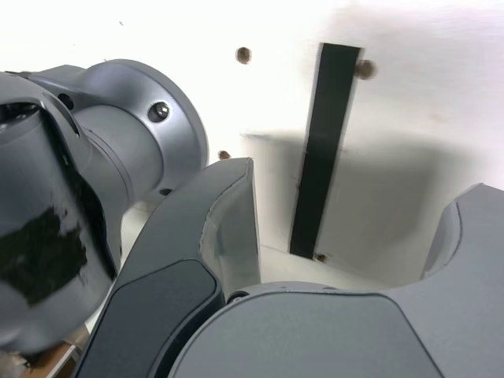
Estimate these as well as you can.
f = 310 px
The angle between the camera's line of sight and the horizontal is 51°.
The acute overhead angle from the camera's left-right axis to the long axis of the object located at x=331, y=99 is 87°.
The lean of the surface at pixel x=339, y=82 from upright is 90°.
